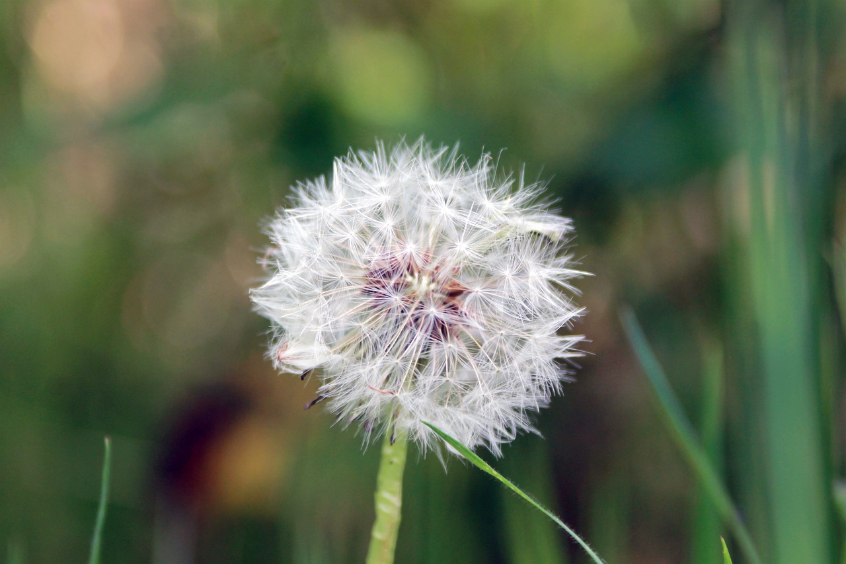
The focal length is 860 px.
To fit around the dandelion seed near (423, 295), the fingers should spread four centimetres.
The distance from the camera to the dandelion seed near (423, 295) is eleven centimetres.
